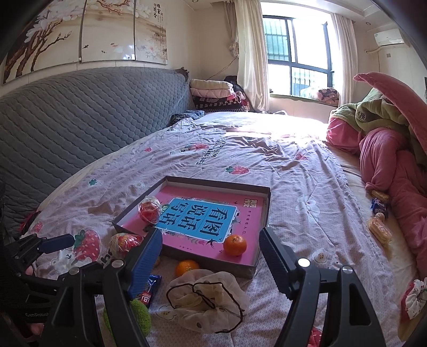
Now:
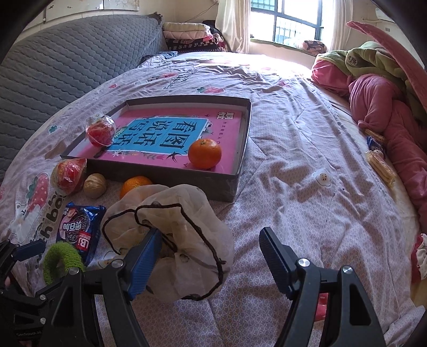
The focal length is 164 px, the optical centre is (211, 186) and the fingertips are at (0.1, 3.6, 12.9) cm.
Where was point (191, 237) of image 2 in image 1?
[226, 299]
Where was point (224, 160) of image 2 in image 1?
[248, 250]
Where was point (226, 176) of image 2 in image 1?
[249, 266]
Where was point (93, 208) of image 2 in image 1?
[152, 276]
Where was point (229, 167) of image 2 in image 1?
[251, 256]
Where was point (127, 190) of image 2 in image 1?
[183, 271]
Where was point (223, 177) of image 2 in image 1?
[247, 267]
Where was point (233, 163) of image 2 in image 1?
[254, 252]
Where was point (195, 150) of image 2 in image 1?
[228, 245]
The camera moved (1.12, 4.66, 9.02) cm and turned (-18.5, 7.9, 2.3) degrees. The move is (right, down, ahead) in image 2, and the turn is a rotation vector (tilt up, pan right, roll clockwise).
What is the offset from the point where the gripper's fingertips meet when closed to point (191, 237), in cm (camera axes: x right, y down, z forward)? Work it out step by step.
In image 1: (226, 299)
Lens distortion: too large to triangulate
Estimated depth ≈ 9.5 cm
Right of the camera = (x - centre x) * depth / focal length = (191 - 211) * 9.5 / 164 = -1.2 cm
Down from the camera = (y - centre y) * depth / focal length = (237 - 186) * 9.5 / 164 = 3.0 cm
Offset = (right, down, depth) - fingertips = (-1.2, 3.0, 9.5) - (0.1, 3.6, 12.9) = (-1.3, -0.6, -3.4) cm
Would closing now pinch that exact spot? maybe
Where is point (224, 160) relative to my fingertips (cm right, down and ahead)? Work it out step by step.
In image 1: (248, 250)
Lens distortion: too large to triangulate
Estimated depth ≈ 19.8 cm
Right of the camera = (x - centre x) * depth / focal length = (224 - 211) * 19.8 / 164 = 1.6 cm
Down from the camera = (y - centre y) * depth / focal length = (160 - 186) * 19.8 / 164 = -3.1 cm
Offset = (right, down, depth) - fingertips = (1.6, -3.1, 19.8) - (0.1, 3.6, 12.9) = (1.5, -6.7, 6.9) cm
Would closing now pinch that exact spot? no
